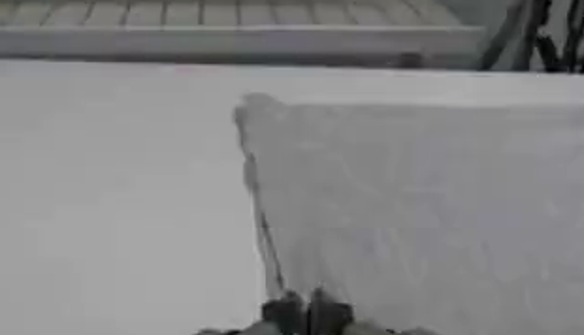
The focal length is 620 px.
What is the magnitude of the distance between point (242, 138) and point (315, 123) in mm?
59

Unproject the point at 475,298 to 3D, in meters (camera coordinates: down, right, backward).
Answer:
(0.062, 0.087, -0.300)

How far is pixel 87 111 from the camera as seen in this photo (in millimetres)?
469

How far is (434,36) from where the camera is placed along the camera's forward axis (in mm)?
933

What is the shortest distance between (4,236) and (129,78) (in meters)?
0.244

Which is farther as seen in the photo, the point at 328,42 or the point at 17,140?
the point at 328,42

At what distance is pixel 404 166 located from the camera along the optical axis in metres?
0.414

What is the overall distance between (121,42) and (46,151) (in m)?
0.509

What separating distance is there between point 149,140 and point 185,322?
18.8cm

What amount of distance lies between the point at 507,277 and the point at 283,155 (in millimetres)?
166

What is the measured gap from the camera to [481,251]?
0.334 meters

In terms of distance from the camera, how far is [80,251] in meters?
0.316

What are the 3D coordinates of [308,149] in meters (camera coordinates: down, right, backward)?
(-0.012, 0.010, -0.428)

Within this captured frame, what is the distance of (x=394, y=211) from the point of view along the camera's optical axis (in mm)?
364

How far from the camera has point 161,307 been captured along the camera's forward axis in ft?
0.925

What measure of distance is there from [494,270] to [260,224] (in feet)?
0.409

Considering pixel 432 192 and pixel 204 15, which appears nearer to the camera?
pixel 432 192

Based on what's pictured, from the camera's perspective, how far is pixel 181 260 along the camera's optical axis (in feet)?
1.024

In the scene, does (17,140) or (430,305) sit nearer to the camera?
(430,305)

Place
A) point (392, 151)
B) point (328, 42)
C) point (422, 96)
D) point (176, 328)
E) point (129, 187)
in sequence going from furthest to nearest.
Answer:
point (328, 42)
point (422, 96)
point (392, 151)
point (129, 187)
point (176, 328)

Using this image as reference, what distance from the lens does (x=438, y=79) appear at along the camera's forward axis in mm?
568

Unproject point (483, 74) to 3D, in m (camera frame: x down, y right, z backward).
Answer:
(-0.086, 0.175, -0.577)

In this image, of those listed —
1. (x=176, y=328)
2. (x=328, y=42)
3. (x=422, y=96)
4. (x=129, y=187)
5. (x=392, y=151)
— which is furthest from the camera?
(x=328, y=42)
